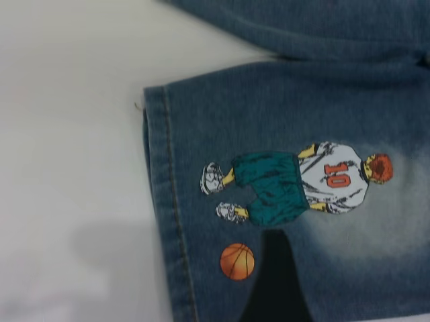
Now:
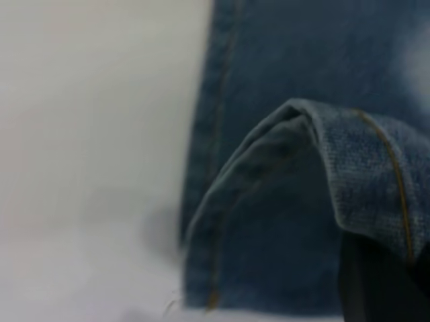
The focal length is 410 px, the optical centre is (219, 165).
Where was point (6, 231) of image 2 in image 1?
out of view
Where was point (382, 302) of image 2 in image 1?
on the gripper
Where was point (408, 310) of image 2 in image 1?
on the gripper
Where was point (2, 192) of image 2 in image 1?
out of view
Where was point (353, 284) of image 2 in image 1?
on the gripper
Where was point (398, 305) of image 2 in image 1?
on the gripper
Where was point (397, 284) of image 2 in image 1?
on the gripper
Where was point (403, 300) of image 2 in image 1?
on the gripper
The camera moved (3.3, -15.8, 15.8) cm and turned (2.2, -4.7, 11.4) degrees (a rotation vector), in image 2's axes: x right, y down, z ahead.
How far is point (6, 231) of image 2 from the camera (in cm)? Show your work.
Same point in image 1: out of view, so can't triangulate
Estimated depth ~ 19.3 cm
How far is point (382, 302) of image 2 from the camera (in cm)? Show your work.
Same point in image 1: it moves with the camera, so can't triangulate
Estimated depth ~ 8.7 cm
